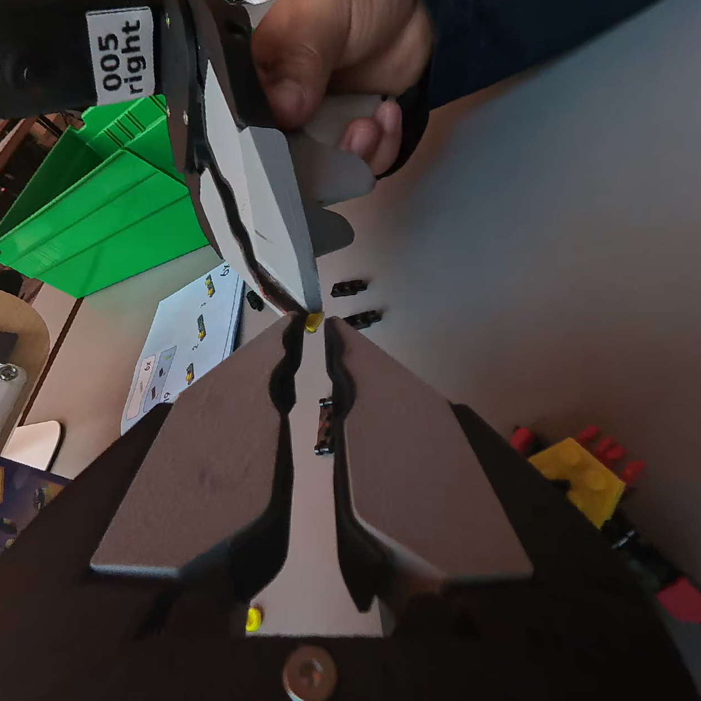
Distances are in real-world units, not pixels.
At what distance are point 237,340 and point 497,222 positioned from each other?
0.556ft

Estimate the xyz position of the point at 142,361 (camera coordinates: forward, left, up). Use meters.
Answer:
(0.339, 0.164, -0.009)

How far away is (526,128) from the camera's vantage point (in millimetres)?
246

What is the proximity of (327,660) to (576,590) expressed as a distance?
1.42 inches

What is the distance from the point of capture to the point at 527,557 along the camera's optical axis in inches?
2.66

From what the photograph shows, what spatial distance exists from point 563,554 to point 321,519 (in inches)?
5.38

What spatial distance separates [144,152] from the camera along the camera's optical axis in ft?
1.691

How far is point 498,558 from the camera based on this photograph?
67 millimetres

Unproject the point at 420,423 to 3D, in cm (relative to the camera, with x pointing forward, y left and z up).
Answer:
(9.1, -1.4, -1.5)

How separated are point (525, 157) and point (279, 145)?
5.58 inches

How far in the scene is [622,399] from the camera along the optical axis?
0.511ft

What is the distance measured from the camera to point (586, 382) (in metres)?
0.164

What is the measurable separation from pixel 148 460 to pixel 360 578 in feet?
0.140

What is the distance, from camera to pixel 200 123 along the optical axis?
19.2cm

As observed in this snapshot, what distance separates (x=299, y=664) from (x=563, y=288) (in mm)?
174

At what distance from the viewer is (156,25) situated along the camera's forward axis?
0.653 feet

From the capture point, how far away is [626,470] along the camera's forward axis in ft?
0.375

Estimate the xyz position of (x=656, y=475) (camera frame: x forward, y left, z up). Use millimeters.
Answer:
(140, -90, -37)
